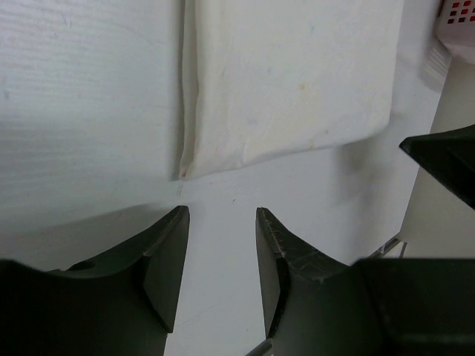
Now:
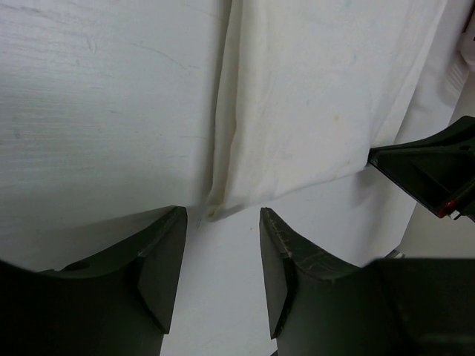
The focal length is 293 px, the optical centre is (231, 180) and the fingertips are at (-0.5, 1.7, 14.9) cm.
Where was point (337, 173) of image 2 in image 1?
[314, 143]
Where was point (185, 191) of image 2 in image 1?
[162, 158]
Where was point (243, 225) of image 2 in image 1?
[225, 196]
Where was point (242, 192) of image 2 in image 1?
[210, 150]
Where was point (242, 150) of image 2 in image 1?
[205, 109]
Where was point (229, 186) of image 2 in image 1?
[197, 145]
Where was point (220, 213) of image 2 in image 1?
[192, 170]
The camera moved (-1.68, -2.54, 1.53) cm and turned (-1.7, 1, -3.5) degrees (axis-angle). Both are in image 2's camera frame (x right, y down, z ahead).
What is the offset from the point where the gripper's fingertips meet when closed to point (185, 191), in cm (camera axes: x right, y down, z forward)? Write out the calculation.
In image 1: (162, 158)
Lens distortion: small
With the camera's turn undone = (162, 158) rotated by (1.7, -1, 3.5) degrees = (158, 145)
Parallax in y = 145 − 191 = -46 px
Pixels from centre = 145 − 180 = -35 px
Depth = (focal length × move down − pixels from centre × move ahead) / parallax = (293 × (-2.54) − (-35) × 1.53) / (-46) = (-744.22 − (-53.55)) / (-46) = -690.67 / (-46) = 15.0 cm
Right of the camera = (x − centre x) × depth / focal length = (185 − 231) × 15.0 / 293 = -2.4 cm
Down from the camera = (y − centre y) × depth / focal length = (191 − 180) × 15.0 / 293 = 0.6 cm
From the fingertips = (right, down, depth) − fingertips = (-2.4, 0.6, 15.0) − (-0.5, 1.7, 14.9) = (-1.9, -1.1, 0.1) cm
Between the fingers? maybe
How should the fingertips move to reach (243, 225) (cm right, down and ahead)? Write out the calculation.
In image 1: (225, 196)
Lens distortion: small
With the camera's turn undone = (225, 196) rotated by (1.7, -1, 3.5) degrees = (219, 187)
Parallax in y = 187 − 225 = -38 px
Pixels from centre = 187 − 180 = 7 px
Depth = (focal length × move down − pixels from centre × move ahead) / parallax = (293 × (-2.54) − 7 × 1.53) / (-38) = (-744.22 − 10.71) / (-38) = -754.93 / (-38) = 19.9 cm
Right of the camera = (x − centre x) × depth / focal length = (243 − 231) × 19.9 / 293 = 0.8 cm
Down from the camera = (y − centre y) × depth / focal length = (225 − 180) × 19.9 / 293 = 3.1 cm
From the fingertips = (right, down, depth) − fingertips = (0.8, 3.1, 19.9) − (-0.5, 1.7, 14.9) = (1.3, 1.4, 5.0) cm
Between the fingers? no
